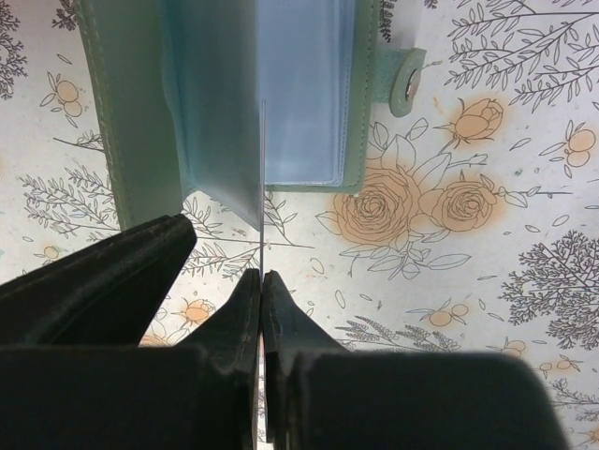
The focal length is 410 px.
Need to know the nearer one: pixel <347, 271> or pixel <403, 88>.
Pixel <403, 88>.
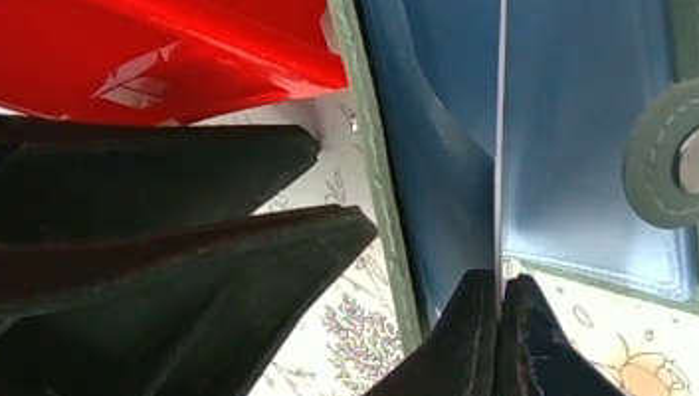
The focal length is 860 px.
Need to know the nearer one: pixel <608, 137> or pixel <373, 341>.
Pixel <608, 137>.
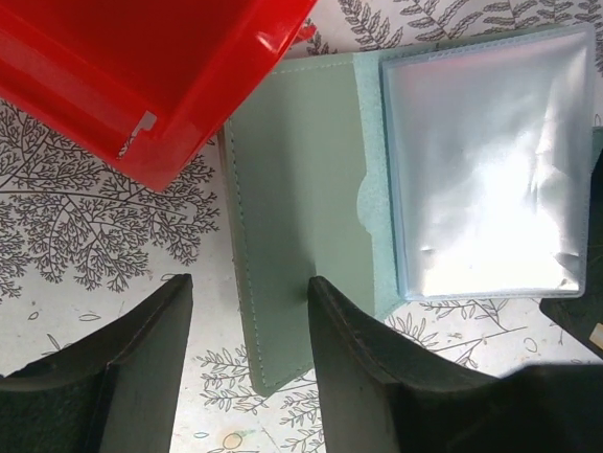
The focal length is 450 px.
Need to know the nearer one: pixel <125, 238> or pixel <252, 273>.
Pixel <252, 273>.
